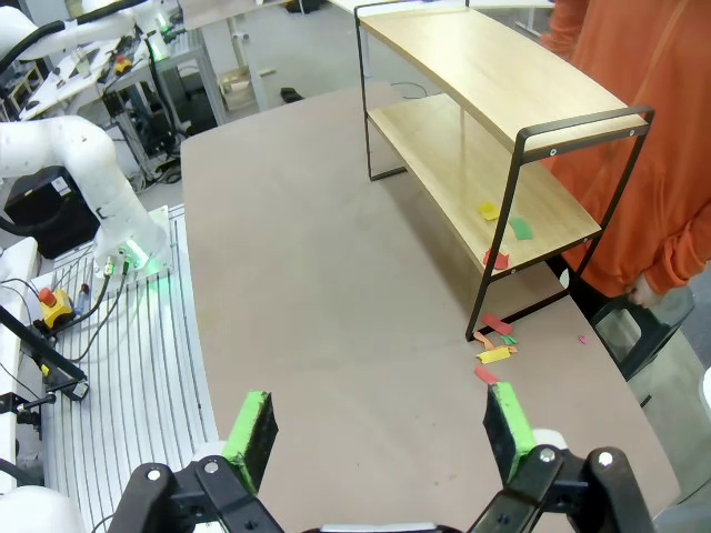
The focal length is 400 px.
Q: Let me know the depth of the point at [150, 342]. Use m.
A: 0.79
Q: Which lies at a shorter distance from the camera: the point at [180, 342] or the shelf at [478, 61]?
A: shelf at [478, 61]
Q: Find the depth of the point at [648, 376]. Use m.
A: 1.31
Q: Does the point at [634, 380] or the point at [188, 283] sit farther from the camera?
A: point at [634, 380]
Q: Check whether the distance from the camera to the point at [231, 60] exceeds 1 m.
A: yep
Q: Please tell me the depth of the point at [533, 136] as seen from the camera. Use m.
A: 0.31
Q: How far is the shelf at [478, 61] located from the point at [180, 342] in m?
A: 0.75
